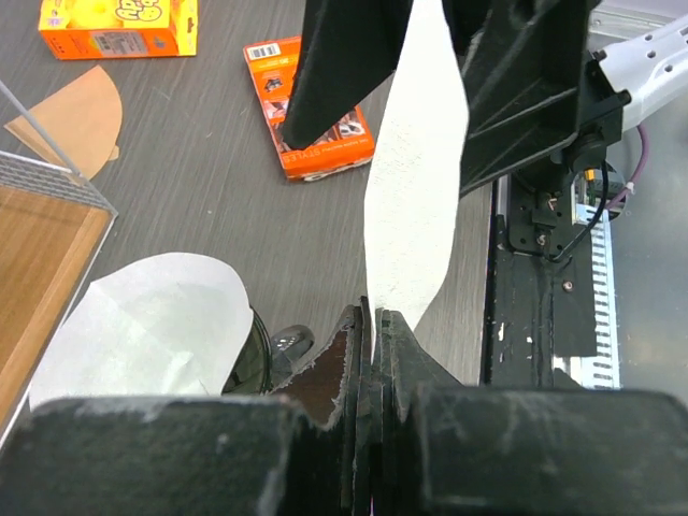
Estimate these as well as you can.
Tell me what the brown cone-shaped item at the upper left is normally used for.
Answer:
Filtering coffee
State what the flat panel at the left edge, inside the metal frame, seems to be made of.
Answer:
It seems to be made of wood or a wood-look material.
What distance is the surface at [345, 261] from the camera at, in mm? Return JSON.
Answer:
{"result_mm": 469}
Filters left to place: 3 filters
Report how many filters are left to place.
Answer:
There are 3 filters left to place.
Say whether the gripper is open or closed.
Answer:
The gripper is closed, with its fingertips pinched together.
